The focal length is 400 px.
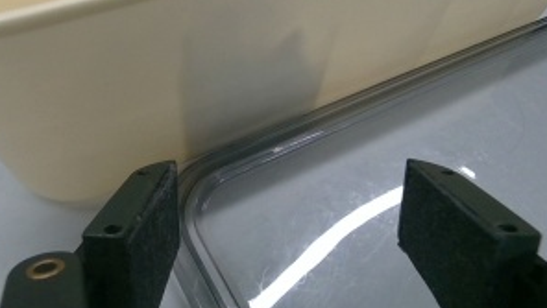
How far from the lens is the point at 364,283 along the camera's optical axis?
0.128 meters

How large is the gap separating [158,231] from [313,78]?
0.092 m

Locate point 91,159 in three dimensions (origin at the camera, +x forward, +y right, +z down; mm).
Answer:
(121, -57, 2)

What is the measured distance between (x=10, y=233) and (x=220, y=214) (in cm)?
7.0

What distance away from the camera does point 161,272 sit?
79mm

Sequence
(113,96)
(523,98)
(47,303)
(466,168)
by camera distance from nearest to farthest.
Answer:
(47,303)
(113,96)
(466,168)
(523,98)

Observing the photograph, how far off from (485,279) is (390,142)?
10.1 centimetres

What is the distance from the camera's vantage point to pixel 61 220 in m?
0.131

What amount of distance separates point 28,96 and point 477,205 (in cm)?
10.2

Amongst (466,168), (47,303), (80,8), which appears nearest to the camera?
(47,303)

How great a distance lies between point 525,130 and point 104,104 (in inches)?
6.72

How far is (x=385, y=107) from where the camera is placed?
0.590 ft

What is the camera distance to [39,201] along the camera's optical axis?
0.135 metres

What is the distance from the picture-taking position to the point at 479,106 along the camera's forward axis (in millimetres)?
187

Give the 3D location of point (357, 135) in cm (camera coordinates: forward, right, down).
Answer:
(16.8, 3.4, -0.8)

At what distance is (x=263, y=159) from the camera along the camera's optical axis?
154mm

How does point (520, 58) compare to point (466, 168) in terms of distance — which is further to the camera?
point (520, 58)

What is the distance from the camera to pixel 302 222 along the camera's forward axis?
0.458ft

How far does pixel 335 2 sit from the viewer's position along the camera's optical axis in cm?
12.6

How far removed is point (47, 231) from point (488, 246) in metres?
0.127

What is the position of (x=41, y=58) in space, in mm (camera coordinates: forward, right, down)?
(87, -52, -22)

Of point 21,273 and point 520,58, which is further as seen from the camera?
point 520,58
